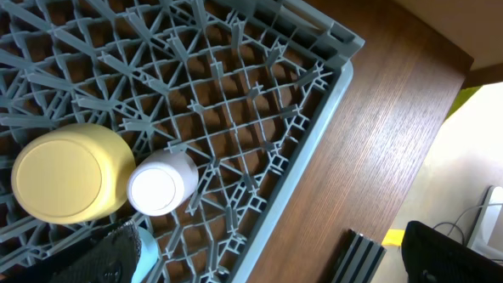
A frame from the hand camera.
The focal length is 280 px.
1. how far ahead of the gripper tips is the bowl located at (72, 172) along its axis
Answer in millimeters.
About 169 mm along the axis.
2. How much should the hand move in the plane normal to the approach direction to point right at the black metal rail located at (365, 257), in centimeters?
Move the gripper 14.6 cm right and 27.6 cm down.
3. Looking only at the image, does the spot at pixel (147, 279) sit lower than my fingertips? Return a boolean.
True.
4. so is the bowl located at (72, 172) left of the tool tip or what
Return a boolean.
True
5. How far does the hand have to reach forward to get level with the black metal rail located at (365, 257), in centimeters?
Approximately 23.2 cm.
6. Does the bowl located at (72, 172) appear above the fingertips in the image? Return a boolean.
True.
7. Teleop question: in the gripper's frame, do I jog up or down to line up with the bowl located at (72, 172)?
To aim directly at the bowl located at (72, 172), the end effector must shift, in its own frame, down.
